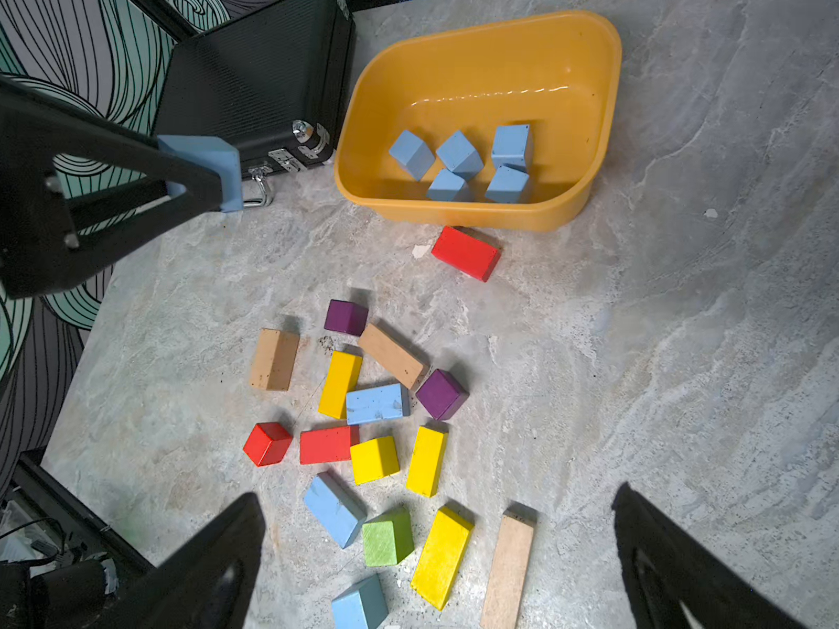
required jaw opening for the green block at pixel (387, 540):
1.6 inches
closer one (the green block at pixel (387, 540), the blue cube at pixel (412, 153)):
the green block
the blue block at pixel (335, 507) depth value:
12.6 inches
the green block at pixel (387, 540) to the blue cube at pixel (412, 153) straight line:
13.0 inches
